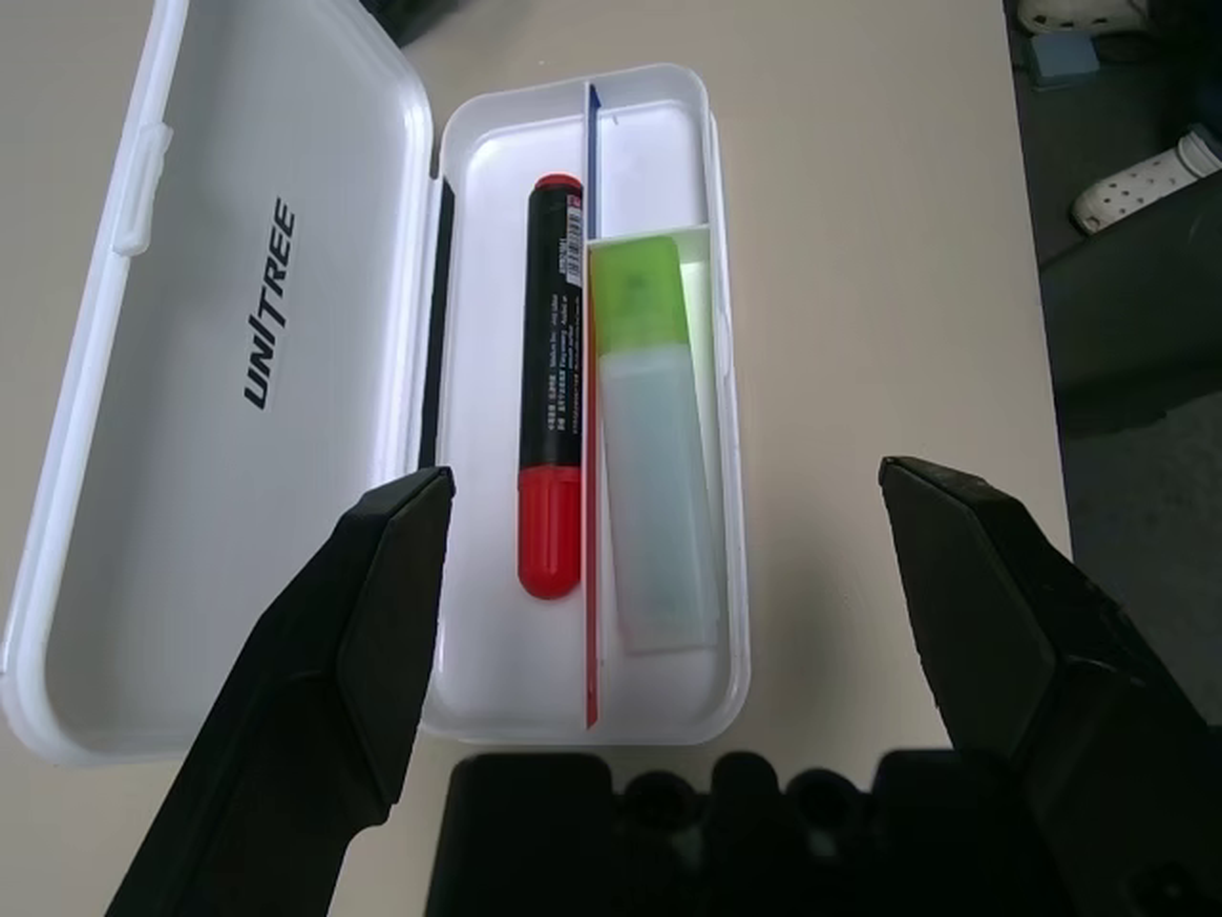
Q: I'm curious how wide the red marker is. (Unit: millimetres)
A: It measures about 16 mm.
